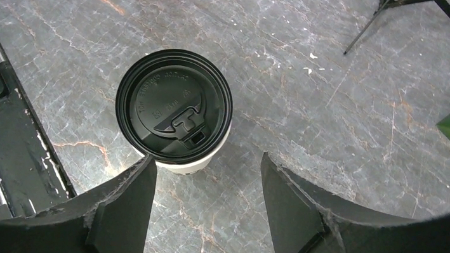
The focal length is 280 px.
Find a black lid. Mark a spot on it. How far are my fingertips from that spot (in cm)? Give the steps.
Where the fingertips would meet: pixel (208, 161), depth ≈ 15.0 cm
Black lid: pixel (174, 103), depth ≈ 22.0 cm
Forward = object depth - fingertip depth = 22.0 - 15.0 = 7.0 cm
Right of the fingertips ≈ -2.8 cm
Down from the fingertips ≈ -3.8 cm
Straight-line distance = √(forward² + right² + down²) = √(7.0² + (-2.8)² + (-3.8)²) = 8.4 cm
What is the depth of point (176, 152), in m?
0.21
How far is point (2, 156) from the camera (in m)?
0.32
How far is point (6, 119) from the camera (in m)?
0.34
